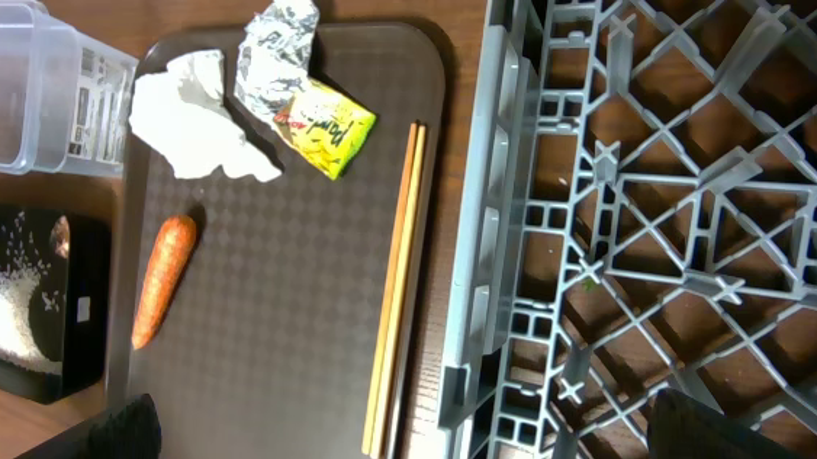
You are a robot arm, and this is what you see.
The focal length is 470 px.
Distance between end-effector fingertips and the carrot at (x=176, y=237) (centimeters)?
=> Around 35.5 centimetres
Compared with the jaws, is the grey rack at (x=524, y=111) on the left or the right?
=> Right
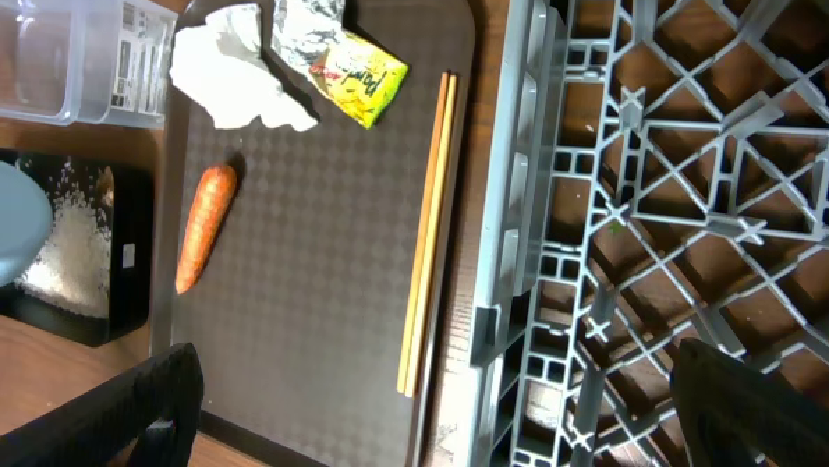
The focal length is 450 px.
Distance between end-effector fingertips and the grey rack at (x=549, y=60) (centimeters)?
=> Around 20.7 centimetres
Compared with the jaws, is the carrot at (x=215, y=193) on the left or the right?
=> Left
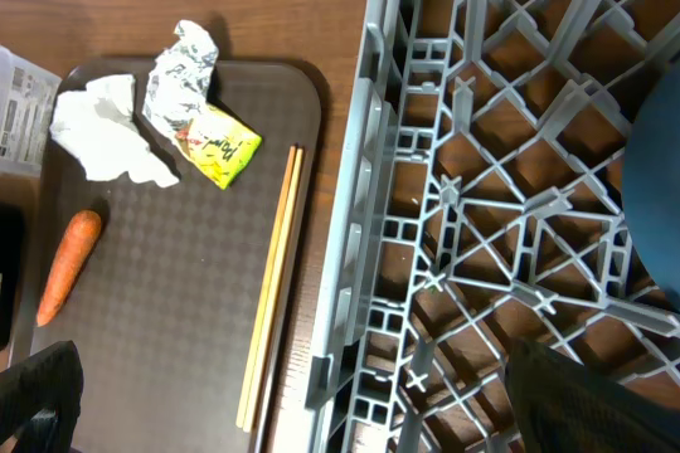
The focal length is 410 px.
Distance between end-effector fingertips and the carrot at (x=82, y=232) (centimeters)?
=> Around 36.2 centimetres
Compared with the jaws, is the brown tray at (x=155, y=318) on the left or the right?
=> Left
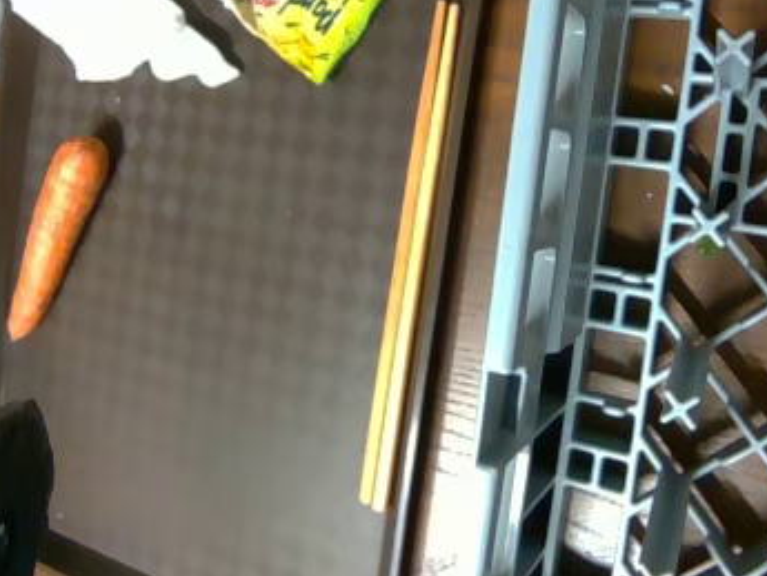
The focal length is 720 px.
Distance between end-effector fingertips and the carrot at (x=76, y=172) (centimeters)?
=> Around 35.7 centimetres
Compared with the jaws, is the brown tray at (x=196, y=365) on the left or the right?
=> Left
